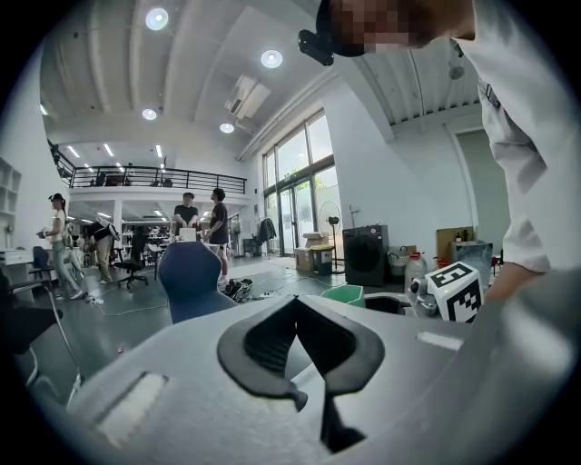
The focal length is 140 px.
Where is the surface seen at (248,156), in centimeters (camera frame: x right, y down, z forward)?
(-207.4, -338.0, 580.3)

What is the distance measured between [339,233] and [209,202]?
4.955 metres

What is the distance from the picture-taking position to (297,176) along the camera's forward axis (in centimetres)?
403.2

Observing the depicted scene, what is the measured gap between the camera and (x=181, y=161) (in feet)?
13.892

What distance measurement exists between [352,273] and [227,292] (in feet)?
5.941

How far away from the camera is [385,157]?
80.95 inches

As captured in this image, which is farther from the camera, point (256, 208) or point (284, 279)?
point (256, 208)

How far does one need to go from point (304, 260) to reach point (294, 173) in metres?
2.759

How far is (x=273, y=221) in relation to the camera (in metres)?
5.040

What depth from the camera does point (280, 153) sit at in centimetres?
479.3

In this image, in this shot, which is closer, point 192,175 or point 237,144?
point 192,175

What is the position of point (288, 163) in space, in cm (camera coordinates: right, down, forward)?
(-15.3, -228.1, 446.3)

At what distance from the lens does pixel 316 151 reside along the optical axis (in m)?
3.562

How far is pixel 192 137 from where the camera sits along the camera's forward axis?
437.1cm

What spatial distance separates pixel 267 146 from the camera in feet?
16.098

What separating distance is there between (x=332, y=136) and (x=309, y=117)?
1625 millimetres

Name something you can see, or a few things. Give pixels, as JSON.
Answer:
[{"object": "cup", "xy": [343, 294]}]

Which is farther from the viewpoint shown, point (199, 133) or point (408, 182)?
point (199, 133)
